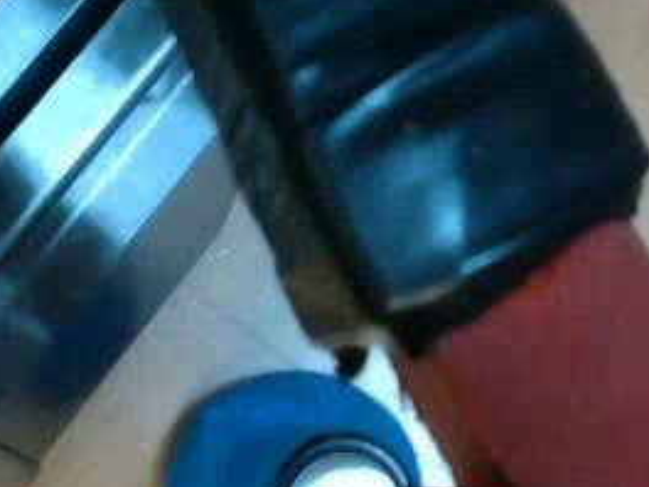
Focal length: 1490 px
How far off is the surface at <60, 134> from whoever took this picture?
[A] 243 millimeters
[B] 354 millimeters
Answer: [A] 243 millimeters
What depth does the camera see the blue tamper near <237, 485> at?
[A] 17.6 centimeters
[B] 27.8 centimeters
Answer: [B] 27.8 centimeters
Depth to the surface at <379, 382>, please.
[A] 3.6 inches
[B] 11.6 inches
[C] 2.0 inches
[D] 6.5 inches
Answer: [B] 11.6 inches
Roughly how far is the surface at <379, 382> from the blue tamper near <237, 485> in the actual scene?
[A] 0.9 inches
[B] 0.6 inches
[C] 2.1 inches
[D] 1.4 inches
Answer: [D] 1.4 inches
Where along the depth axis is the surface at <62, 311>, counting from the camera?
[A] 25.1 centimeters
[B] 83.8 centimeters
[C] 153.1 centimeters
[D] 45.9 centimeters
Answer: [A] 25.1 centimeters
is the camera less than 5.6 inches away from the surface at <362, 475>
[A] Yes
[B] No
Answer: [B] No
